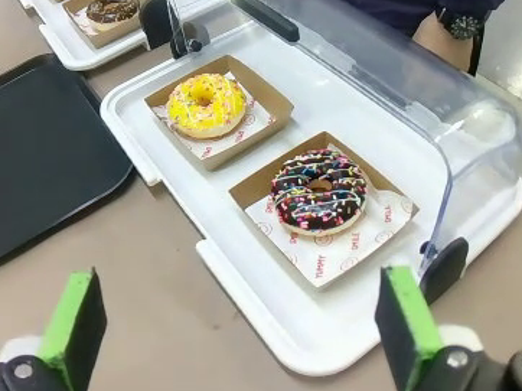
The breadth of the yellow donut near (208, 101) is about 8.9 cm.
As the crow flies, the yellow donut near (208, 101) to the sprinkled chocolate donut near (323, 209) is 20.9 cm.
